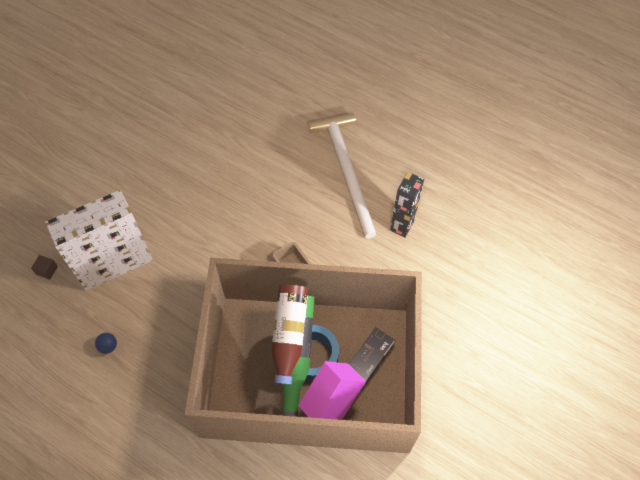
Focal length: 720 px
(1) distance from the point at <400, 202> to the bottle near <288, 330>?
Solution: 0.4 m
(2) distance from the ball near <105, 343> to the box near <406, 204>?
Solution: 0.7 m
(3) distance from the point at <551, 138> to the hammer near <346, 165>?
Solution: 0.5 m
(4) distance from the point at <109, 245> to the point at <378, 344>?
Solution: 0.6 m
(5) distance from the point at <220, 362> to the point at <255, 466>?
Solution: 0.2 m
